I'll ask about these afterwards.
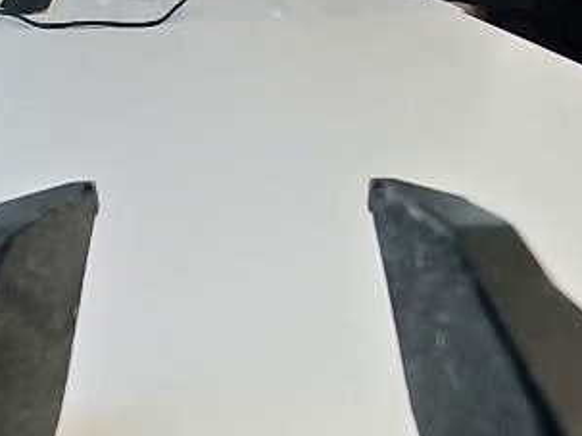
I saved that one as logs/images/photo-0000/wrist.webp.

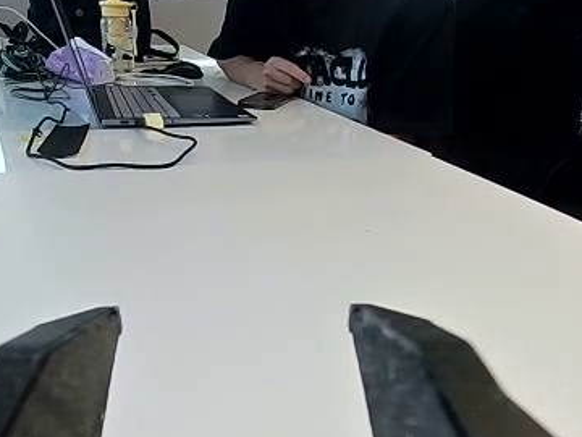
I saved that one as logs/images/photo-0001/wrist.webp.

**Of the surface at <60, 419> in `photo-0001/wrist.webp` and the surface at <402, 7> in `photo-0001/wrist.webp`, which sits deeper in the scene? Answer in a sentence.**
My answer is the surface at <402, 7> in `photo-0001/wrist.webp`.

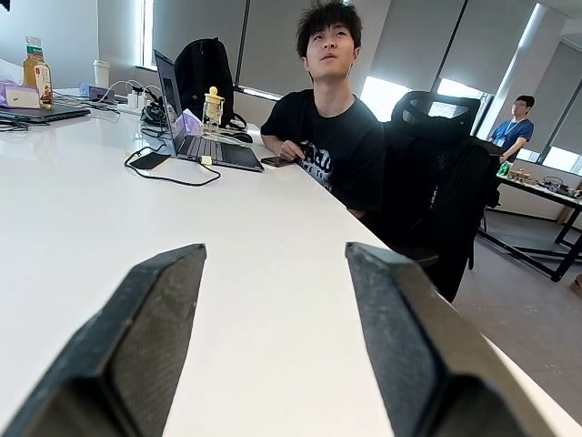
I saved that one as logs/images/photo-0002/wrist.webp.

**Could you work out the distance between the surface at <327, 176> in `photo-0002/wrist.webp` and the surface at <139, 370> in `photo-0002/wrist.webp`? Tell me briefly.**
approx 896 mm

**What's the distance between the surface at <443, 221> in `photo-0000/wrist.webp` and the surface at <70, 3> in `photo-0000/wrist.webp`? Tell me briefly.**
Estimated: 541 mm.

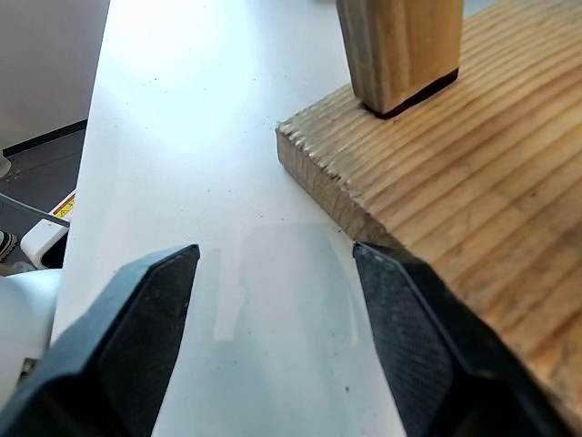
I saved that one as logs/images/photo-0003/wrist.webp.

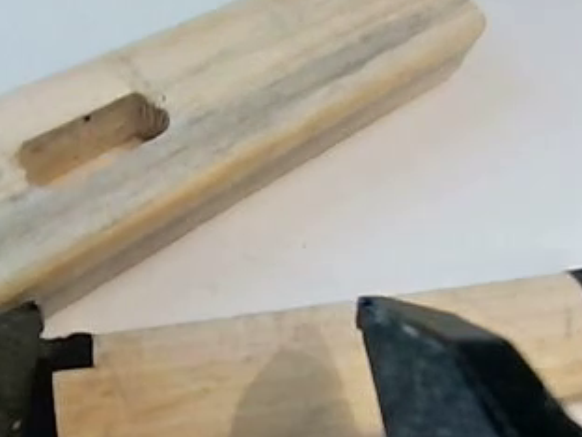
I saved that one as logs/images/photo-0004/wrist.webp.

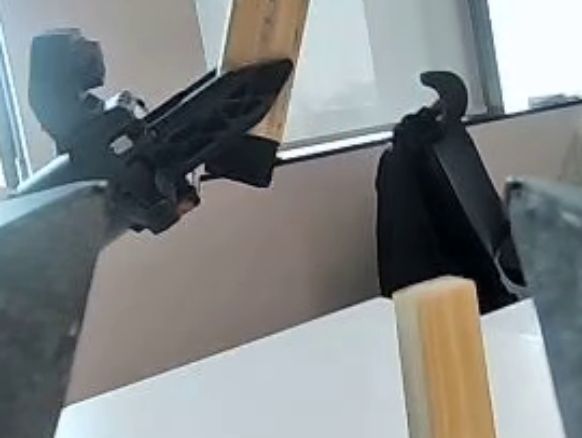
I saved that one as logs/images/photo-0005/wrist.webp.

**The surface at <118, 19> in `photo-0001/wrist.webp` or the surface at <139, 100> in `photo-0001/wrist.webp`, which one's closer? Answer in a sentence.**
It's the surface at <139, 100> in `photo-0001/wrist.webp`.

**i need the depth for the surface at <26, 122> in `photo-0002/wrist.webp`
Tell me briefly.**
638 mm.

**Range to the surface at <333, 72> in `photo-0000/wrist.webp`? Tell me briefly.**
Maybe 412 mm.

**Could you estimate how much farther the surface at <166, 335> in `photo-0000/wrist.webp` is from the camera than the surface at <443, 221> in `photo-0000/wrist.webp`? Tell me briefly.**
Around 123 mm deeper.

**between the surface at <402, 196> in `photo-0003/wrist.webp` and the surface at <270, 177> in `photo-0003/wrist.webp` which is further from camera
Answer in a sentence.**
The surface at <270, 177> in `photo-0003/wrist.webp` is farther.

